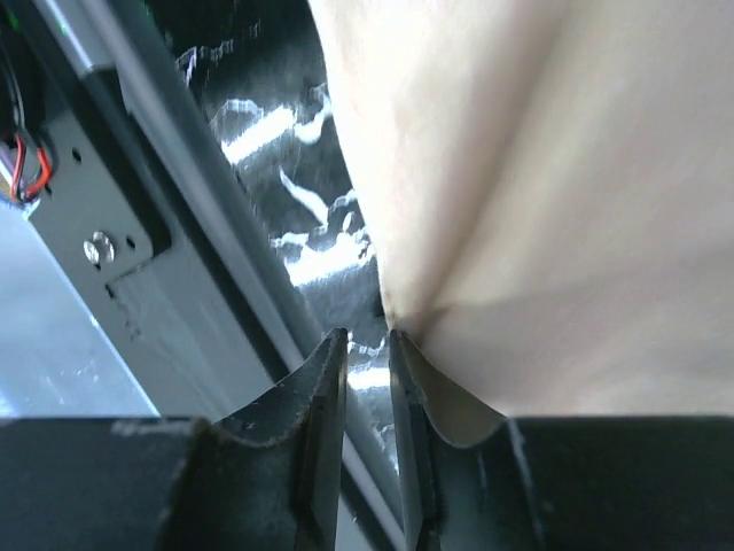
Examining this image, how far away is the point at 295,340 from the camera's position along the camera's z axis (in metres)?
0.189

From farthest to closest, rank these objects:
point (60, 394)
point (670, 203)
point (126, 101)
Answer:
point (60, 394) > point (126, 101) > point (670, 203)

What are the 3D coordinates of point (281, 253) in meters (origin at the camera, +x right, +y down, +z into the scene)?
(-0.033, -0.010, 0.163)

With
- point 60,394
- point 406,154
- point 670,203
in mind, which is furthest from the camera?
point 60,394

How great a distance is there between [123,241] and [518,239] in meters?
0.167

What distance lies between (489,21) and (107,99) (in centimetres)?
15.0

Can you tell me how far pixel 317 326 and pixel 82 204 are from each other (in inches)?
4.95

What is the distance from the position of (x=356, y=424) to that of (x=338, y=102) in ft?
0.420

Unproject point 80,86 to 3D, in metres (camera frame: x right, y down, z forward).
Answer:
(-0.113, -0.075, 0.173)

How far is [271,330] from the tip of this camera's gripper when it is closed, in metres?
0.060

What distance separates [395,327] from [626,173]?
7.7cm

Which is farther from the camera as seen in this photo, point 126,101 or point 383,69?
point 126,101

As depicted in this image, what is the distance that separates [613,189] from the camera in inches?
4.00

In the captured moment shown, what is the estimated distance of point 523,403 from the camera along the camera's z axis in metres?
0.138

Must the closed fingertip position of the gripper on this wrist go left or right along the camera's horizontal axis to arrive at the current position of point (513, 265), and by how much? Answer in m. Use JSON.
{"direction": "right", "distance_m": 0.040}

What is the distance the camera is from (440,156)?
11.5 centimetres

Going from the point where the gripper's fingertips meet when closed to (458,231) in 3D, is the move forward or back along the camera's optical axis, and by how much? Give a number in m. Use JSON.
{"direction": "back", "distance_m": 0.026}

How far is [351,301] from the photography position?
6.11 inches

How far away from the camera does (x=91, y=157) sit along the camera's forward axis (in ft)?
0.589

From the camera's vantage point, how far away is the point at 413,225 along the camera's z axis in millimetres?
126

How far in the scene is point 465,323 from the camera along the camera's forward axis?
13.4cm

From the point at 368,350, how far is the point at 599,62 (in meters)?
0.111

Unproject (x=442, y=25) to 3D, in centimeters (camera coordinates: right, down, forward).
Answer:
(1.6, -5.8, 10.1)

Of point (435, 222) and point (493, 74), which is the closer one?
point (493, 74)

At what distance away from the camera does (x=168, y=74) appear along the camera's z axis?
0.156m

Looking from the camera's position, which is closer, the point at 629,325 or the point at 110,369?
the point at 629,325

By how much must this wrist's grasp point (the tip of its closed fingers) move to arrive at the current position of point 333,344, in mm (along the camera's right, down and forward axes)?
(-9, -1, -24)
